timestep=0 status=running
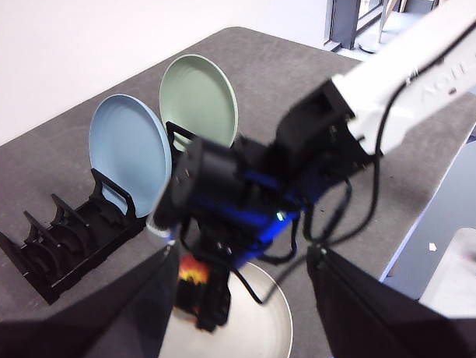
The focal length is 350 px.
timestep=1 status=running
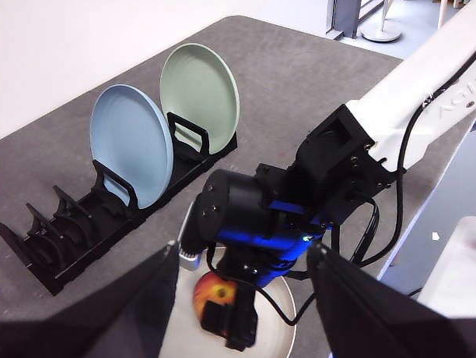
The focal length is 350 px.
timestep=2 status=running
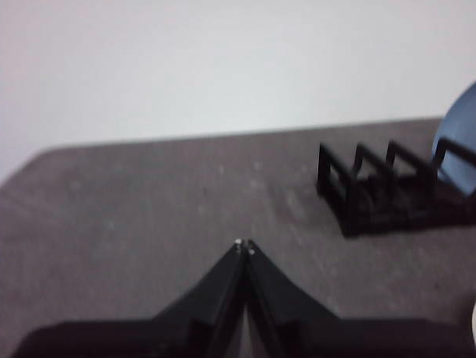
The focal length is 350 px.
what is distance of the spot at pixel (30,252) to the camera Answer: 16.6in
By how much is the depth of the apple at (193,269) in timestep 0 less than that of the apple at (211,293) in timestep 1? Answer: 4.4in
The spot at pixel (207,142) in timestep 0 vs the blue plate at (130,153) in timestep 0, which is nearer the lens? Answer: the spot at pixel (207,142) in timestep 0
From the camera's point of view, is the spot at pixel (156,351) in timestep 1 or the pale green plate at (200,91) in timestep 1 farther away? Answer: the pale green plate at (200,91) in timestep 1
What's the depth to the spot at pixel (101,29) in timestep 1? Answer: 34.3in
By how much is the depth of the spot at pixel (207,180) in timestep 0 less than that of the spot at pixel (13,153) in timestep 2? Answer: 18.7in
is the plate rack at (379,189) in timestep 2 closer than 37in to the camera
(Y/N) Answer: Y
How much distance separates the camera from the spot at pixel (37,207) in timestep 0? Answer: 25.9in
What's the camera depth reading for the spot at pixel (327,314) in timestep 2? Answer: 3.1in
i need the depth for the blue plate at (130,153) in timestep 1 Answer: 24.0in
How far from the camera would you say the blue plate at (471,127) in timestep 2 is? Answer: 19.7in
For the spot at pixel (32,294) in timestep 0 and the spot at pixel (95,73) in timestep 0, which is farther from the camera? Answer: the spot at pixel (95,73) in timestep 0
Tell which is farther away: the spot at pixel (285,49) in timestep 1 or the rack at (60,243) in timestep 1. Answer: the spot at pixel (285,49) in timestep 1
